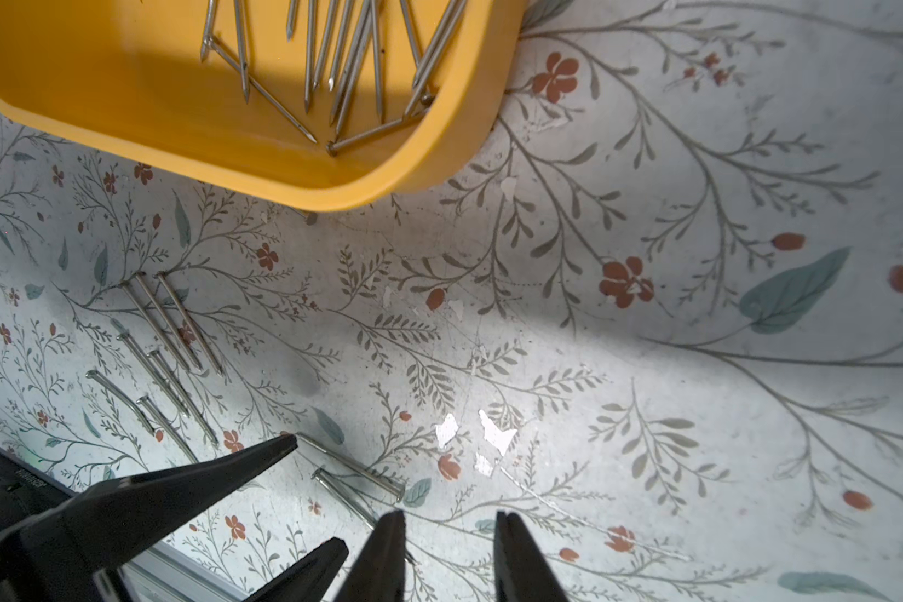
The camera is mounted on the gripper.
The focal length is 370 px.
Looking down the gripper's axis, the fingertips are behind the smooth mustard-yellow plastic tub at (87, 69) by 16 cm.
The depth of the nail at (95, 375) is 29 cm.
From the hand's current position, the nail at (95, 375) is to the left.
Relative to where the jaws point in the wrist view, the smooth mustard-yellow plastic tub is 11 cm up.
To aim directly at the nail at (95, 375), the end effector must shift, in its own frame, down.
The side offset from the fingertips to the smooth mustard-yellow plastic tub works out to 19 cm to the left.
